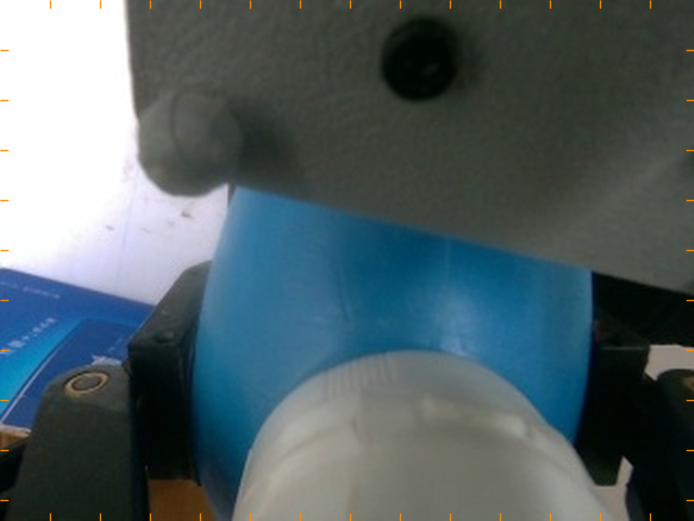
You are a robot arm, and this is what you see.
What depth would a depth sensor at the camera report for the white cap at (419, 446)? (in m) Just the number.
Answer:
0.049
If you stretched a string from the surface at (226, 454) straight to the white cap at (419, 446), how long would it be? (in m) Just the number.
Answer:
0.037
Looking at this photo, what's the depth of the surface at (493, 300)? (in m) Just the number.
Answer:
0.069
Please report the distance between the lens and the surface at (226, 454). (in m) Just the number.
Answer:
0.073
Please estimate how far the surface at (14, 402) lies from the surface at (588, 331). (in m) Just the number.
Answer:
0.244
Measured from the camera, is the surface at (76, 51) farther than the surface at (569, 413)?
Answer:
Yes.
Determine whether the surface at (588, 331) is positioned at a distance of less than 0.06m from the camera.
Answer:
No.
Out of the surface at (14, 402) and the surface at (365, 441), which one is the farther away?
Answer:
surface at (14, 402)
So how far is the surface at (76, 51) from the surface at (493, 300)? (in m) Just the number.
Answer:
0.342
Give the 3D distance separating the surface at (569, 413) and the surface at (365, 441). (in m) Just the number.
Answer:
0.042
